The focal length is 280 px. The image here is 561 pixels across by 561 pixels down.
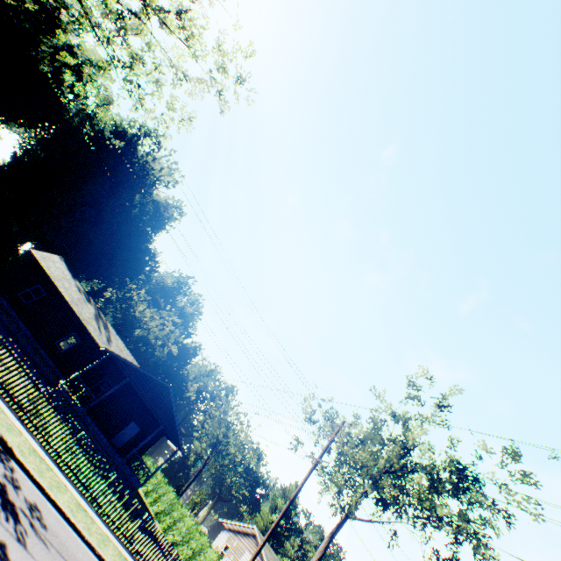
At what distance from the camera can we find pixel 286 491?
73.1m

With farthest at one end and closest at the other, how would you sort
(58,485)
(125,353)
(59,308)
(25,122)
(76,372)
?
1. (25,122)
2. (125,353)
3. (59,308)
4. (76,372)
5. (58,485)

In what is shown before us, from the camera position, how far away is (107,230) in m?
46.5

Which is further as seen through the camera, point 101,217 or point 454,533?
point 101,217

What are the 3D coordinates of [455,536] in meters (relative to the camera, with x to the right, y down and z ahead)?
(11.87, 17.35, 19.05)

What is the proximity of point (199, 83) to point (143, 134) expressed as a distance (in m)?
45.4

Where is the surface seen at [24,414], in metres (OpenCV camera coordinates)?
(-10.37, 5.41, 11.34)

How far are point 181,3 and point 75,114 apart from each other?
5199 centimetres

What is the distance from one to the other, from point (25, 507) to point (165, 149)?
204ft

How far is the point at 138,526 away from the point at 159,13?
92.2 ft

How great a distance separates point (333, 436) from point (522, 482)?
1228 centimetres

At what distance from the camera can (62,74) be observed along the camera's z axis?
5722 cm

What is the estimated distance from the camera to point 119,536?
12414 mm

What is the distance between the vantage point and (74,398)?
20.5 metres

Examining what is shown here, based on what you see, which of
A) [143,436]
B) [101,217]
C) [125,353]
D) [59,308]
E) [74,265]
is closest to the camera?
[59,308]

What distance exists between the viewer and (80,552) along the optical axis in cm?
831

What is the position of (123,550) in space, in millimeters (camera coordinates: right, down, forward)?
(-6495, 11126, 11578)

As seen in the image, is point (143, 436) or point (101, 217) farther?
point (101, 217)

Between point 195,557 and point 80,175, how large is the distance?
175 feet

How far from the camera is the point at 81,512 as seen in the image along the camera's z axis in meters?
10.1

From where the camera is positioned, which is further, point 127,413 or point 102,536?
point 127,413

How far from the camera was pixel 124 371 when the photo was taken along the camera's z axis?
22.8 metres

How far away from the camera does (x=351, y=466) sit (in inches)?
1142
